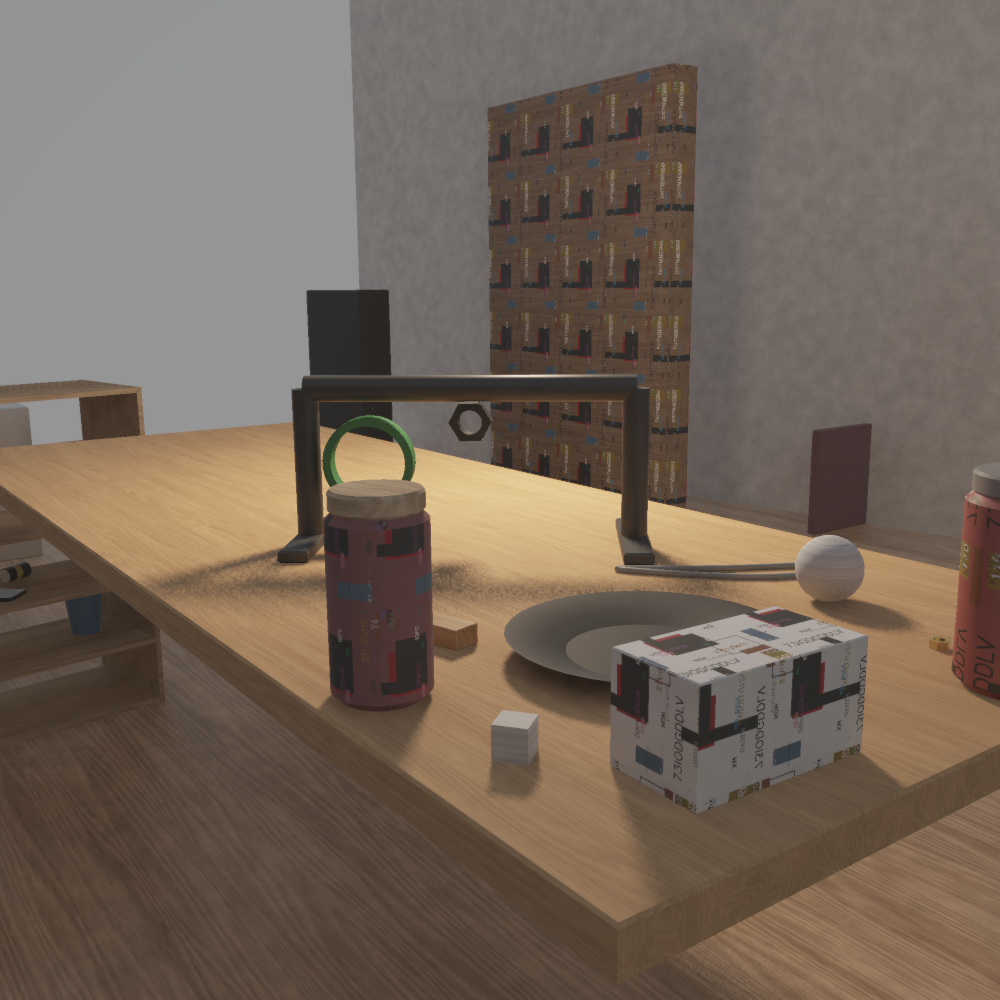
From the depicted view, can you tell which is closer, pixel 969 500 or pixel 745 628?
pixel 745 628

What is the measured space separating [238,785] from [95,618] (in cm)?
64.5

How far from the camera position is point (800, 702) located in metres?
0.573

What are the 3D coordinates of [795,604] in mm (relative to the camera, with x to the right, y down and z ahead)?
(250, 88, 893)

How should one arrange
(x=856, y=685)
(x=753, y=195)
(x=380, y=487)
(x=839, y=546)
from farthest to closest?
(x=753, y=195) > (x=839, y=546) > (x=380, y=487) > (x=856, y=685)

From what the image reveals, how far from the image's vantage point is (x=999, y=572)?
2.191ft

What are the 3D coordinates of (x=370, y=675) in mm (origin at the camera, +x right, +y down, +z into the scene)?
(-81, 110, 666)

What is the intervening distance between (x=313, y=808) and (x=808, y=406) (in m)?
2.922

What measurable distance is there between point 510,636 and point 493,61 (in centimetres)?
486.0

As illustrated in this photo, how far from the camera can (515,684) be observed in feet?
2.364

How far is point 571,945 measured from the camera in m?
0.478

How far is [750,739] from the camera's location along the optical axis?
1.822ft

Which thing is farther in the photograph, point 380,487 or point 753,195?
point 753,195

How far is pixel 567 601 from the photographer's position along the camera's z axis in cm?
85.0

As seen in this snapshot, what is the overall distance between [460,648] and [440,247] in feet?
16.316

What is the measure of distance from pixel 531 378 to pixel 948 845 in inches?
47.85

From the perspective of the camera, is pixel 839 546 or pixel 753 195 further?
pixel 753 195

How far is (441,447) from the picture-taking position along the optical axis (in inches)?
227.21

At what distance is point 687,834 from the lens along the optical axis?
52.2cm

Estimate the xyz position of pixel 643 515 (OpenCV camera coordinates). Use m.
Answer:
(0.147, 0.016, 1.081)

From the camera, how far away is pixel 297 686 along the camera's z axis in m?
0.720

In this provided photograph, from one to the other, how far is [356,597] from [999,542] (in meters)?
0.405

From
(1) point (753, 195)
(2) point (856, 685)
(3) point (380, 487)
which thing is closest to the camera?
(2) point (856, 685)
